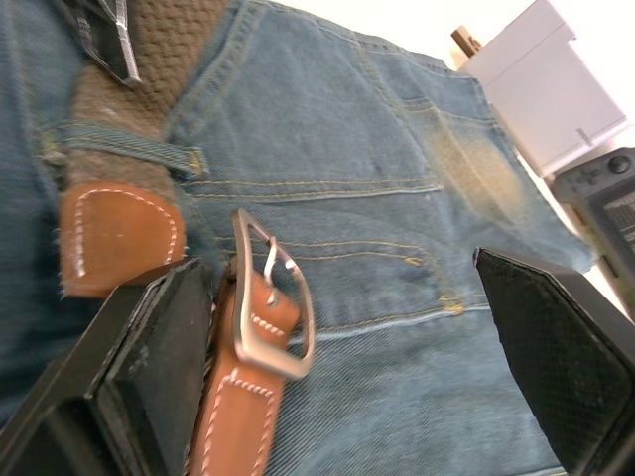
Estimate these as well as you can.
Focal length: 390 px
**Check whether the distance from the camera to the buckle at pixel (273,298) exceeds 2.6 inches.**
yep

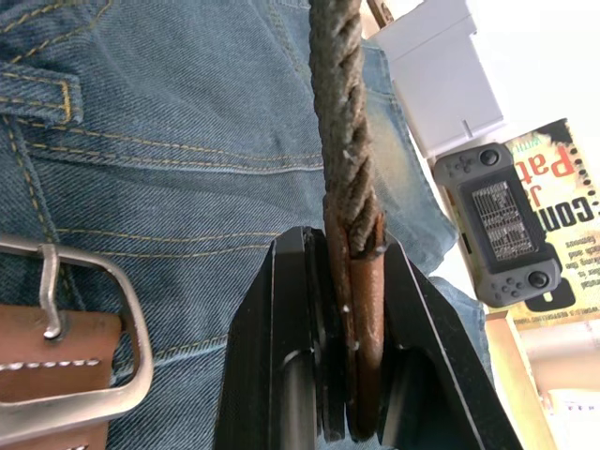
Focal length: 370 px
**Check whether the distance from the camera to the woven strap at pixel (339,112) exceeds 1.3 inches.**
yep

